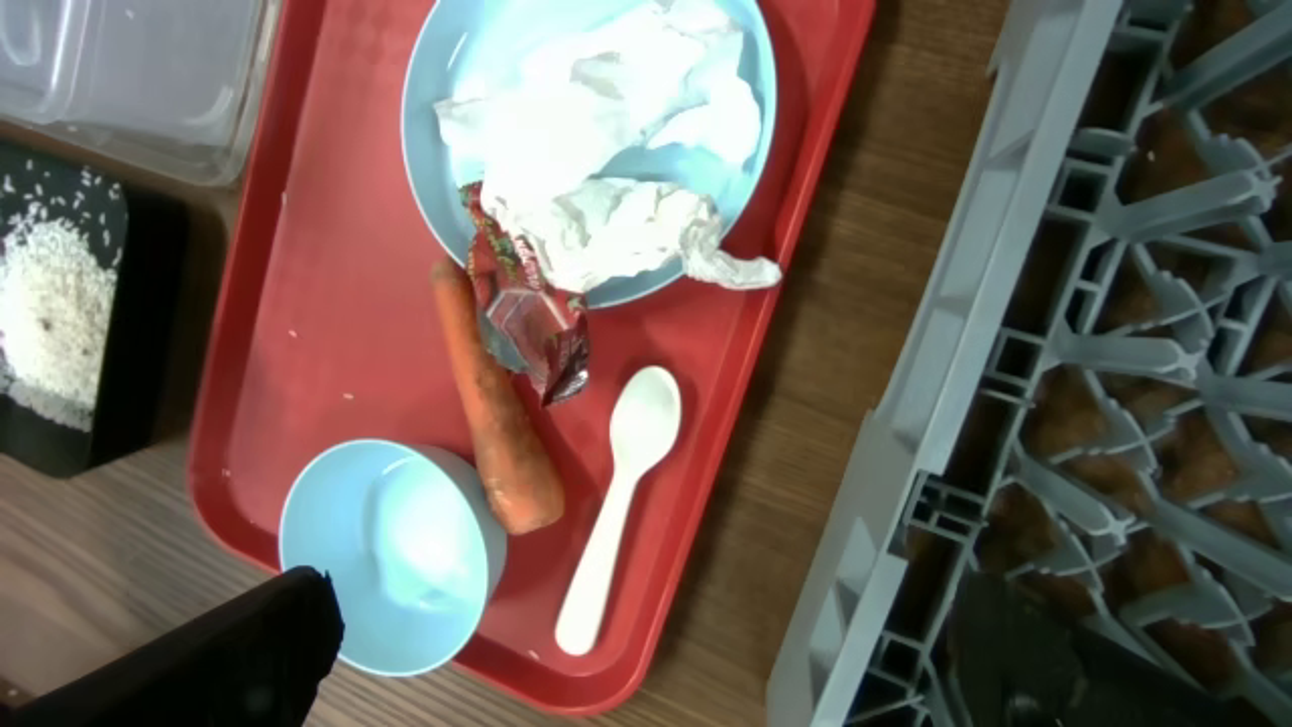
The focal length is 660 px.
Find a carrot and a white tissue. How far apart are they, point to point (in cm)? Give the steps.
Carrot: at (517, 473), depth ≈ 31.0 cm
White tissue: at (620, 225), depth ≈ 28.8 cm
Offset in the image plane ≈ 12.3 cm
Depth offset = 31.0 - 28.8 = 2.2 cm
Distance = sqrt(offset in the image plane^2 + depth offset^2) = sqrt(12.3^2 + 2.2^2) = 12.5 cm
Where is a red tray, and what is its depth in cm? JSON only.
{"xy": [326, 360], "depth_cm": 37.5}
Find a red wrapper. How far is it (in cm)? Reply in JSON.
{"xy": [535, 314], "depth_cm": 30.5}
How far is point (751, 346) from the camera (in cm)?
29.6
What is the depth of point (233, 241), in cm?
37.0
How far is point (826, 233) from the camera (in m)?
0.302
